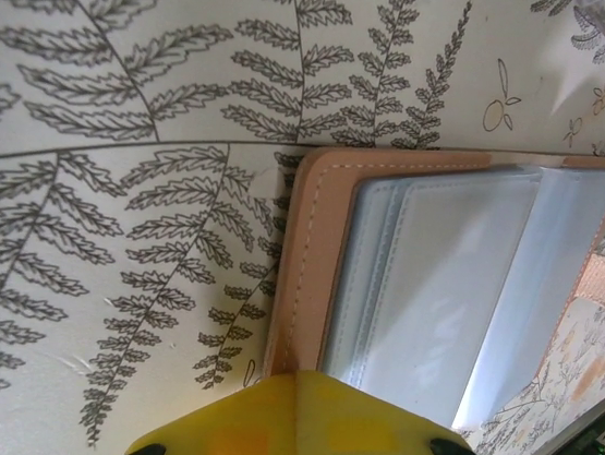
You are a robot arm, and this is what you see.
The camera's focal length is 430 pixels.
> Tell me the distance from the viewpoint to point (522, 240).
12.9 centimetres
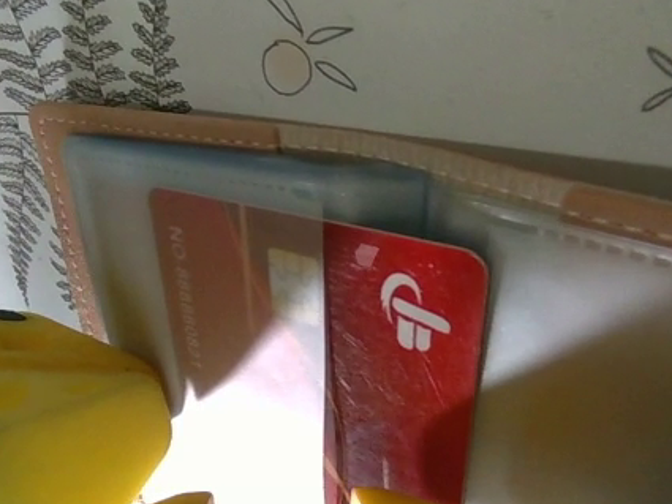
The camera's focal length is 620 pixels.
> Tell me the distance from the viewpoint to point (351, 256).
8.3 centimetres
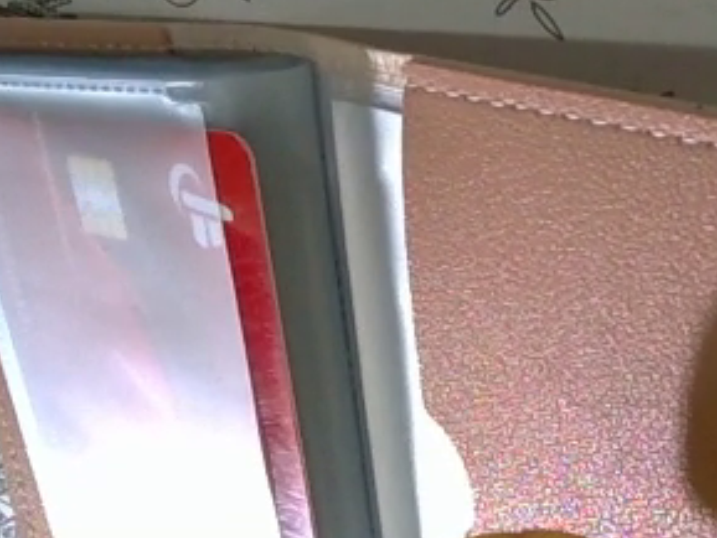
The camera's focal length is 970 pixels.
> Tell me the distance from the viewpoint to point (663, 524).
9.7 centimetres
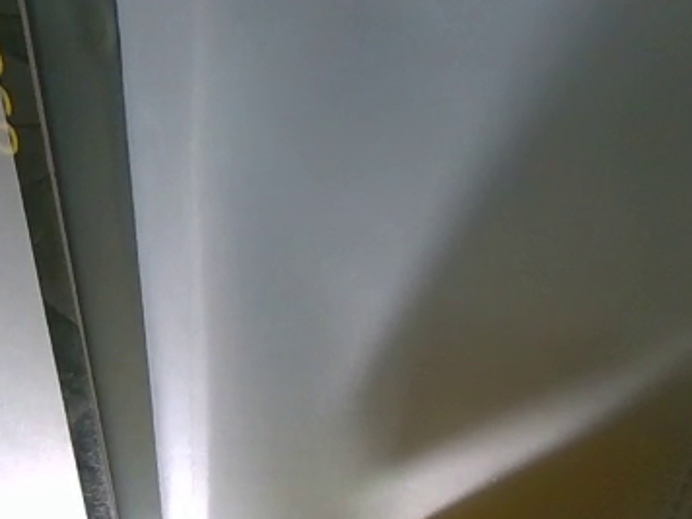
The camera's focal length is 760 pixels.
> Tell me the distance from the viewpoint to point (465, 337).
7.5 centimetres
